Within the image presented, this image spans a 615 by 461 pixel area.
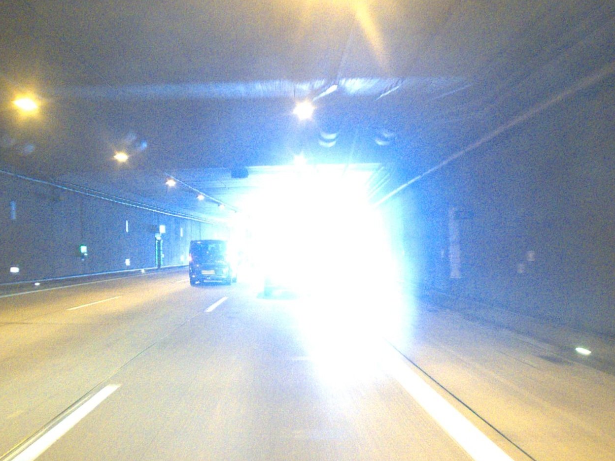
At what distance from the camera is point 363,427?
696 centimetres

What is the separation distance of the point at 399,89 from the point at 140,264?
3659cm

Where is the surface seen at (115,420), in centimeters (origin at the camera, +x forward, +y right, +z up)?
(708, -173, -163)

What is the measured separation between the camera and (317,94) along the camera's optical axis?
21.0 meters

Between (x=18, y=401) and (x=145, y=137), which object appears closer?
(x=18, y=401)

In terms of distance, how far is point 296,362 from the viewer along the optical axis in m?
10.9

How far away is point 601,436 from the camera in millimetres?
6761

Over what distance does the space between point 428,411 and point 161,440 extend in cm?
273

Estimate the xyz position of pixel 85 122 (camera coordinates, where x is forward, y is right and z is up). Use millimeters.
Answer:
(26599, -7465, 3441)

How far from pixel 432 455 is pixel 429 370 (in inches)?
180

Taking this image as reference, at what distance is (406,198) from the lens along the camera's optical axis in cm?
3543

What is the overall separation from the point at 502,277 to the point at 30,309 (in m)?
11.9

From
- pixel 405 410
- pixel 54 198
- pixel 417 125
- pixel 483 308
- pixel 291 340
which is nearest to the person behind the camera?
pixel 405 410

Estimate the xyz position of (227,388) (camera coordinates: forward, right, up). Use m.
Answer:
(8.82, -0.89, -1.68)

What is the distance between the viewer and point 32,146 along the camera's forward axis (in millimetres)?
27590

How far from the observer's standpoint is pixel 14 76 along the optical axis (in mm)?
16387

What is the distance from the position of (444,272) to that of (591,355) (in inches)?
608

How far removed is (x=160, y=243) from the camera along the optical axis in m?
62.0

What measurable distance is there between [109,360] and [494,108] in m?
10.4

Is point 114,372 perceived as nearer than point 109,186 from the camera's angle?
Yes

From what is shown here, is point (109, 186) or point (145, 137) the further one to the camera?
point (109, 186)

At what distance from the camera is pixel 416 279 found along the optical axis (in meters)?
33.3

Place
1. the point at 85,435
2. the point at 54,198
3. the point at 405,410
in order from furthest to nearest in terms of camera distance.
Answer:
the point at 54,198 → the point at 405,410 → the point at 85,435
